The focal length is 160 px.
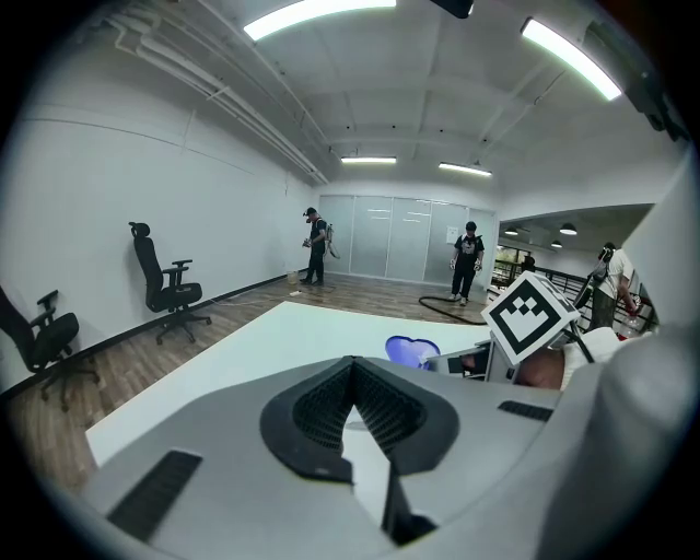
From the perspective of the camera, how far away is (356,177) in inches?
165.63

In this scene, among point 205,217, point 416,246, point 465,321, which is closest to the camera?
point 205,217

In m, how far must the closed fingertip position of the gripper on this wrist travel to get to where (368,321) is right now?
0.365

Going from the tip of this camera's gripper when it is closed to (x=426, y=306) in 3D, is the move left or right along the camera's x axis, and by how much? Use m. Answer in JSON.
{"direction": "right", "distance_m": 1.280}

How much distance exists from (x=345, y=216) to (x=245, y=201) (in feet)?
8.805

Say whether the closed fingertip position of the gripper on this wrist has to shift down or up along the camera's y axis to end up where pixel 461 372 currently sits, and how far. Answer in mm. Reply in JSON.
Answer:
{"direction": "down", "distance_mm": 61}

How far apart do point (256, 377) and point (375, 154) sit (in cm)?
509.9

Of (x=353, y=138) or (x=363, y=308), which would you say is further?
(x=353, y=138)

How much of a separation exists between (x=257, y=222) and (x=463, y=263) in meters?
3.879

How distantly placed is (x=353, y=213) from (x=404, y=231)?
57.37 inches

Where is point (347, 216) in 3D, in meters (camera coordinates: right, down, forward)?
(-0.097, -1.770, 4.442)

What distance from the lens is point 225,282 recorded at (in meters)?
2.207

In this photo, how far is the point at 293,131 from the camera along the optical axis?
275.5cm

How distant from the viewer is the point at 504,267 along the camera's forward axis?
402.8 centimetres

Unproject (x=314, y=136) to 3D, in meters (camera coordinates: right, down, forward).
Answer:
(-0.841, -3.327, 3.082)

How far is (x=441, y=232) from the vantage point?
4037mm

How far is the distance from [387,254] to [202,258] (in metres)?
4.016

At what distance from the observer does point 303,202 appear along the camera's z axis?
13.423ft

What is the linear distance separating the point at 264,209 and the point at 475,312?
4304mm

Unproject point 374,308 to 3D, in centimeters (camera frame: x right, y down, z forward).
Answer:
(35.4, 44.3, 241.4)

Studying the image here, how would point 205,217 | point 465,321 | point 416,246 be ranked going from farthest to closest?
1. point 416,246
2. point 465,321
3. point 205,217

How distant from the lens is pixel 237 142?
1865 millimetres

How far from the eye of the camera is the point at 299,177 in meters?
3.731

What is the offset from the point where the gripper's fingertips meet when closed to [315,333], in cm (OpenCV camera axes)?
(-9.4, 7.9, 28.0)

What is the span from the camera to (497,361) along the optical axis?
12.1 centimetres

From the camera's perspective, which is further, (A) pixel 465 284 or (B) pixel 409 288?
(B) pixel 409 288
